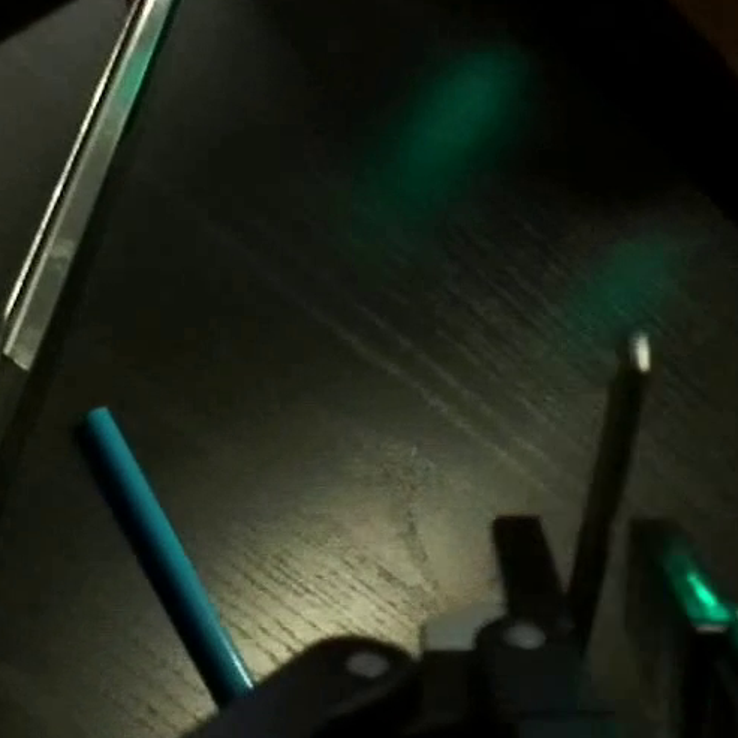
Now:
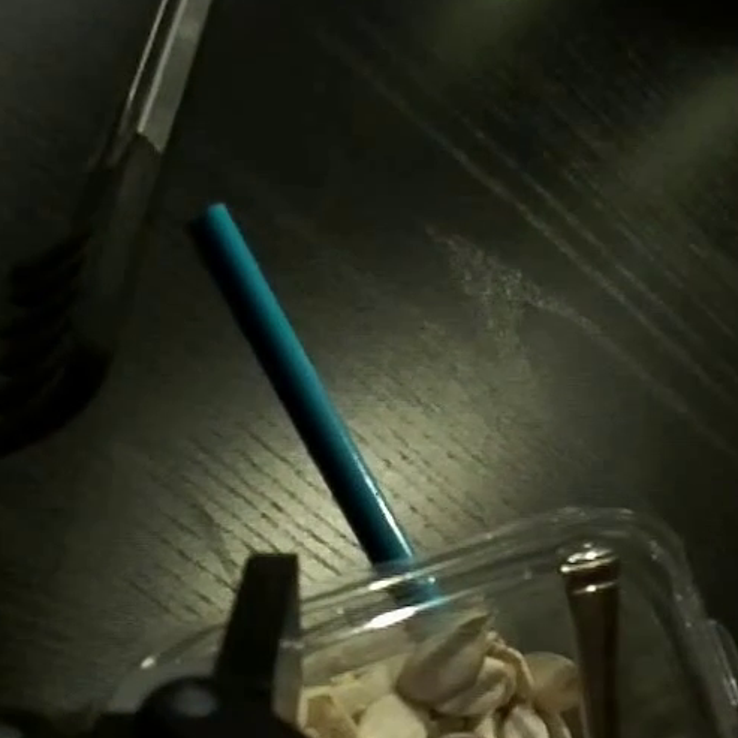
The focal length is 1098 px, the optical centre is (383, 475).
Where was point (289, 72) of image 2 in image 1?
[179, 271]
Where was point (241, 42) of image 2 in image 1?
[130, 246]
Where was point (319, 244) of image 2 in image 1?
[205, 438]
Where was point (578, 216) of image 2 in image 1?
[476, 390]
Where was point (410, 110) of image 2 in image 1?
[303, 299]
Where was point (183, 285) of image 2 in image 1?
[62, 489]
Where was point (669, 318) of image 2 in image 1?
[571, 485]
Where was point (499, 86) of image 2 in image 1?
[394, 269]
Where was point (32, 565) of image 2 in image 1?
out of view
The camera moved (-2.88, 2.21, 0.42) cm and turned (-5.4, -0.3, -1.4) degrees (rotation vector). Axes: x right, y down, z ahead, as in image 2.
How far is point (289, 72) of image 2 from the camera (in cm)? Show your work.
Match in image 1: (179, 271)
Lens distortion: small
Corrected for the turn = (179, 271) rotated by (5.4, 0.3, 1.4) degrees = (187, 157)
Parallax in x = 187 - 289 = -102 px
Pixels from centre = 187 - 383 = -196 px
Depth = (focal length × move right - pixels from centre × move ahead) / parallax = (1098 × (-2.88) - (-196) × 0.42) / (-102) = (-3162.24 - (-82.32)) / (-102) = -3079.92 / (-102) = 30.2 cm
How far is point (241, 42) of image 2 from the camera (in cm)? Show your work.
Match in image 1: (130, 246)
Lens distortion: small
Corrected for the turn = (130, 246) rotated by (5.4, 0.3, 1.4) degrees = (137, 130)
Parallax in x = 137 - 241 = -104 px
Pixels from centre = 137 - 383 = -246 px
Depth = (focal length × move right - pixels from centre × move ahead) / parallax = (1098 × (-2.88) - (-246) × 0.42) / (-104) = (-3162.24 - (-103.32)) / (-104) = -3058.92 / (-104) = 29.4 cm
